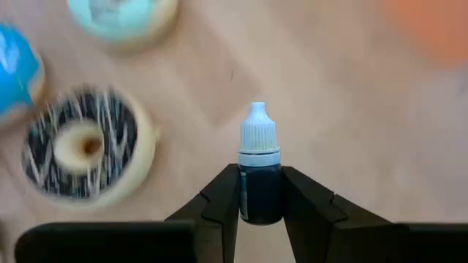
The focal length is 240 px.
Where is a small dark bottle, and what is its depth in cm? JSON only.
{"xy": [260, 182], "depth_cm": 9.0}
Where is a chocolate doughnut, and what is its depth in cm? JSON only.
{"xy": [80, 149], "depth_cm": 15.6}
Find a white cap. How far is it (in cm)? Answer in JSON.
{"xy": [257, 131], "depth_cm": 9.1}
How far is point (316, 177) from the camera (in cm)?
17.5
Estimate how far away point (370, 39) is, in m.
0.196
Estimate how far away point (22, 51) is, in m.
0.166
